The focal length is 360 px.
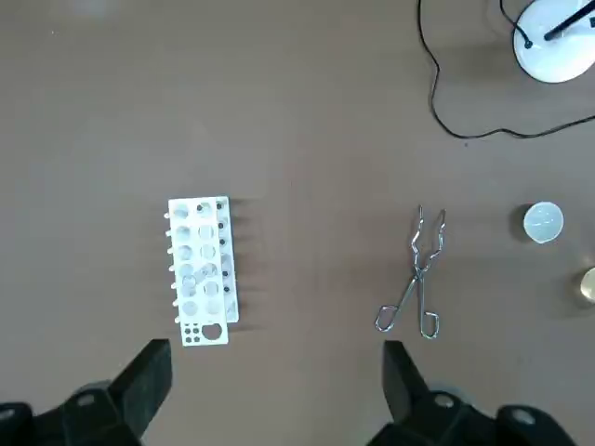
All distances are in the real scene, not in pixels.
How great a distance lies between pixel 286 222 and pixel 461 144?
12.63 inches

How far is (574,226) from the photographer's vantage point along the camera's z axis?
0.614 metres

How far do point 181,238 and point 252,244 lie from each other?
5.18 inches

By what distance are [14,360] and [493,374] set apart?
86.4 cm

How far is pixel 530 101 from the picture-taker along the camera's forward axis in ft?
1.943

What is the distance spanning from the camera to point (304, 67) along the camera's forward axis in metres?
0.589

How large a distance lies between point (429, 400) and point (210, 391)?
2.097ft

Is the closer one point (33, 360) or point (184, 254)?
point (184, 254)

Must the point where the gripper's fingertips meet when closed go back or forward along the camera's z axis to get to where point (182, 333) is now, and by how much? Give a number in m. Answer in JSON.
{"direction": "forward", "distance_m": 0.386}

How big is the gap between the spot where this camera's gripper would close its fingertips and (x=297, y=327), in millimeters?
497

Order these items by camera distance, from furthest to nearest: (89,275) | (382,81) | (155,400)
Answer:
1. (89,275)
2. (382,81)
3. (155,400)

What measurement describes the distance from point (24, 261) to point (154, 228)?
241mm

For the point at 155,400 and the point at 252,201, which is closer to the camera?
the point at 155,400

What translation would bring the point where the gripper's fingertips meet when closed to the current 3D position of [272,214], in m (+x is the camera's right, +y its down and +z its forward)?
(-0.036, -0.074, 0.459)

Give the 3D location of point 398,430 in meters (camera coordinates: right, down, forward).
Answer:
(0.022, 0.044, 0.078)

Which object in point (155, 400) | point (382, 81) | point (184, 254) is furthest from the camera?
point (382, 81)

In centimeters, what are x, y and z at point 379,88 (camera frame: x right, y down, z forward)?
(13.3, -22.9, 59.2)

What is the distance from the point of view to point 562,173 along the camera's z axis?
60.5 centimetres

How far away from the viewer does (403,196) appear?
610mm

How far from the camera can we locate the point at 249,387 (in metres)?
0.650

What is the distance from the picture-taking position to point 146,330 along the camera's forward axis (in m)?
0.639

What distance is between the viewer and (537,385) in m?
0.646

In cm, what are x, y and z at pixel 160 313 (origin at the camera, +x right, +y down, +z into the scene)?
(-24.5, 15.1, 63.6)

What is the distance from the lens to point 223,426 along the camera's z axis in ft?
2.159

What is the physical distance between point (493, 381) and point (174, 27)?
2.697 feet

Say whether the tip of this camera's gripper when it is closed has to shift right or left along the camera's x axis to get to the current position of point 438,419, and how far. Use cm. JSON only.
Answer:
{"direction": "right", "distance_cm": 4.2}

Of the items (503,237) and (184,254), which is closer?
(184,254)
